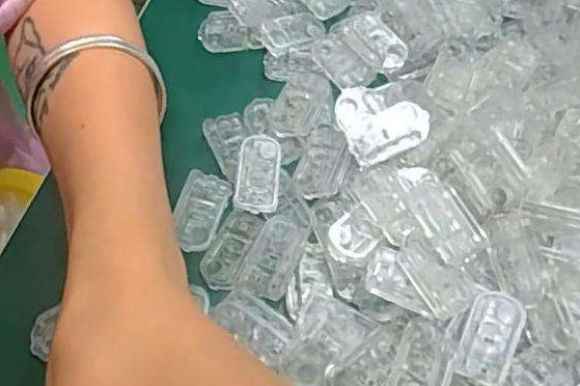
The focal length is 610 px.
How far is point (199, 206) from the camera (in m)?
0.28
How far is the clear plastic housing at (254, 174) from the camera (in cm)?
28.4
